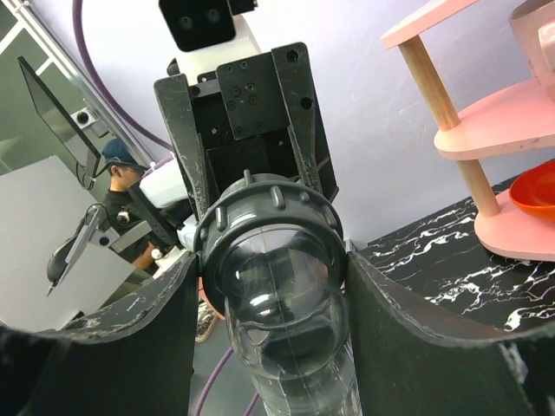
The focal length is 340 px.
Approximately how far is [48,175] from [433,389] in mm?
2802

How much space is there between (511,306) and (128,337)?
498 millimetres

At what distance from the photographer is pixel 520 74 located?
23.45 inches

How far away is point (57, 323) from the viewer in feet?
6.682

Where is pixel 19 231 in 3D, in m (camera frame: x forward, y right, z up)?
(2.014, -1.569, -0.120)

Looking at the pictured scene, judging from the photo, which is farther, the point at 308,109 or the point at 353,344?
the point at 308,109

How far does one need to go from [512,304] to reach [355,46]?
0.495 meters

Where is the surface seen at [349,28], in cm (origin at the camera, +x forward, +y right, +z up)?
(61.4, 12.4, 33.5)

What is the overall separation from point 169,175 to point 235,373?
1.340ft

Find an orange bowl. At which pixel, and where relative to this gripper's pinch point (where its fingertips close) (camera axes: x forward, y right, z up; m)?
[539, 189], offset (0.317, 0.362, 0.051)

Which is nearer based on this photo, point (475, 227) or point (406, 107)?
point (475, 227)

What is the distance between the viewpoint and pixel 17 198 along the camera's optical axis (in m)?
2.075

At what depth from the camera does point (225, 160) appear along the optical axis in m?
0.237

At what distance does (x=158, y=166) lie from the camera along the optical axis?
0.539 metres

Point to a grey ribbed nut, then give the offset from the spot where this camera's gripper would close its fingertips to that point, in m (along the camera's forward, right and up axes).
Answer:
(264, 211), offset (-0.024, -0.004, 0.019)

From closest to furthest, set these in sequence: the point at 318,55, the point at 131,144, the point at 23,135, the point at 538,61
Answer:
the point at 538,61 → the point at 318,55 → the point at 131,144 → the point at 23,135

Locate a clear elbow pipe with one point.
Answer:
[290, 320]

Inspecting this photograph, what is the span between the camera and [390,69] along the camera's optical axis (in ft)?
2.073

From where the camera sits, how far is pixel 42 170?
228.7 cm

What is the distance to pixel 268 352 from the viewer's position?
0.404 feet
